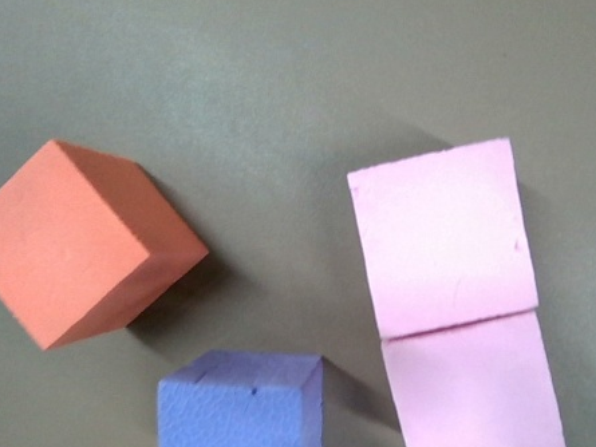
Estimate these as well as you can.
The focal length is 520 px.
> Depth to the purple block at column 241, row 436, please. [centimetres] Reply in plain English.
The purple block at column 241, row 436 lies at roughly 20.7 cm from the camera.
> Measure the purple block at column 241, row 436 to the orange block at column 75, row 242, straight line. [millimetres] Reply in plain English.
Straight-line distance, the purple block at column 241, row 436 to the orange block at column 75, row 242: 101 mm.
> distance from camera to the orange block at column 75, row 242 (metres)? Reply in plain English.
In this image, the depth of the orange block at column 75, row 242 is roughly 0.203 m.
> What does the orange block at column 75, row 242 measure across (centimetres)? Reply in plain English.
The orange block at column 75, row 242 is roughly 8.4 cm across.
